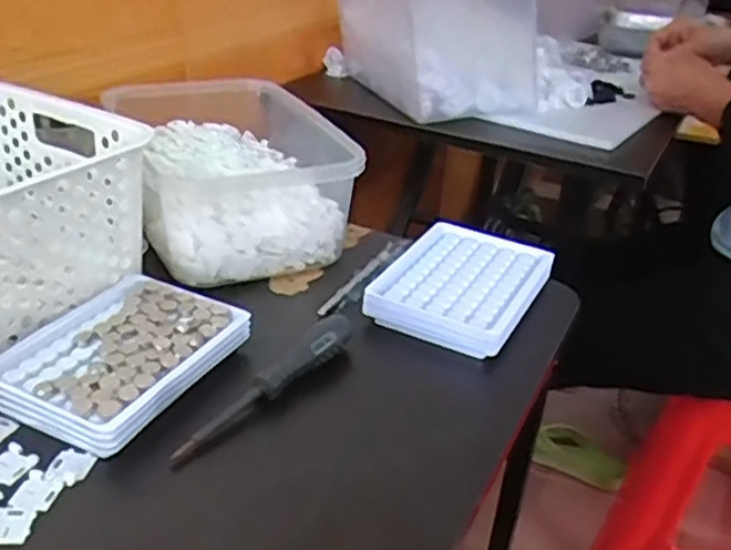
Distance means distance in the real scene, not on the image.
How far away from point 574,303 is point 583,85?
1.652ft

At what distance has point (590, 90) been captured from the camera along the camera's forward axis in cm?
97.9

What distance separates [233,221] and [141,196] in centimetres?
6.7

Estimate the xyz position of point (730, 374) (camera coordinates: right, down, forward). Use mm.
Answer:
(466, 127, 933)

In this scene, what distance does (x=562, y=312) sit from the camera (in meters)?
0.550

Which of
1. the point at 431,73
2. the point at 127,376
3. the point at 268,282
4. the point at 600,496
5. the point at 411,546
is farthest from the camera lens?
the point at 600,496

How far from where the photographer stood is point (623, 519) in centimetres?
118.5

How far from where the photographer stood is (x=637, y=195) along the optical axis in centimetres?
84.4

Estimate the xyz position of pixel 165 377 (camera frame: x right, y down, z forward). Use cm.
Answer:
(-11.2, 5.8, 41.0)

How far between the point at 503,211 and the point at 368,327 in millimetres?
508

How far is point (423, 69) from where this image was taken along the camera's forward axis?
857 millimetres

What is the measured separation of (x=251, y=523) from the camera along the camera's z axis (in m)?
0.359

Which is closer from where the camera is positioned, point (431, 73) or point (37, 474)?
point (37, 474)

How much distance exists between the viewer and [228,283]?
21.13 inches

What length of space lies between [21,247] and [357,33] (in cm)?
63.4

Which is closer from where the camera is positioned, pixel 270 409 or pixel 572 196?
pixel 270 409

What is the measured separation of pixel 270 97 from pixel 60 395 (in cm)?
38.6

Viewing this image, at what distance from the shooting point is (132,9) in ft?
2.468

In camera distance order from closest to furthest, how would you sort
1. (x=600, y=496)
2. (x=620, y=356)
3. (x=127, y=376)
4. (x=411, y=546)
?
(x=411, y=546) < (x=127, y=376) < (x=620, y=356) < (x=600, y=496)

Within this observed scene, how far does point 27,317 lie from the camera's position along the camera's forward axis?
1.479 feet

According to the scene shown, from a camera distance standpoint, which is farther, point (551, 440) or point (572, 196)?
point (551, 440)

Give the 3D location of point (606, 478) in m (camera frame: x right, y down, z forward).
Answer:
(0.477, 0.402, 1.446)

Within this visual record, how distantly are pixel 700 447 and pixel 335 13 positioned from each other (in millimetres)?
817
